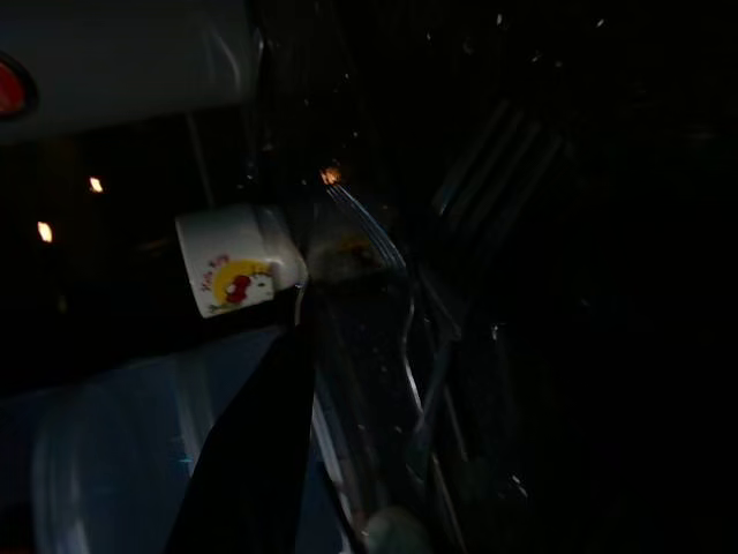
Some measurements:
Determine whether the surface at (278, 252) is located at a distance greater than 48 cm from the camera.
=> No
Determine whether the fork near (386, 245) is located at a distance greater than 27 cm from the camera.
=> No
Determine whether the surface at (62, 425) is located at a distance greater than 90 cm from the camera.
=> No
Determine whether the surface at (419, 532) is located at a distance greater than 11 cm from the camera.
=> Yes
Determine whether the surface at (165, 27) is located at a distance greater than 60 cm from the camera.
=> No
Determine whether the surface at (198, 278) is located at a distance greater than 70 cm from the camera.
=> No
